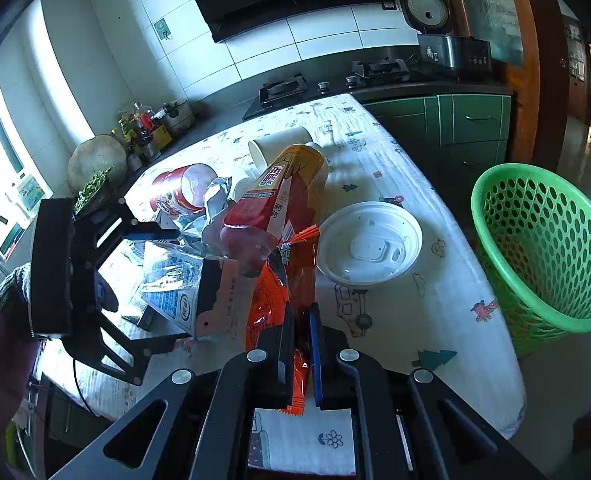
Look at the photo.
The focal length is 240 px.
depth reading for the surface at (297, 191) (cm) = 21.5
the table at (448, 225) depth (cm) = 19.9
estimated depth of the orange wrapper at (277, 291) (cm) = 12.4
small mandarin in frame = 0
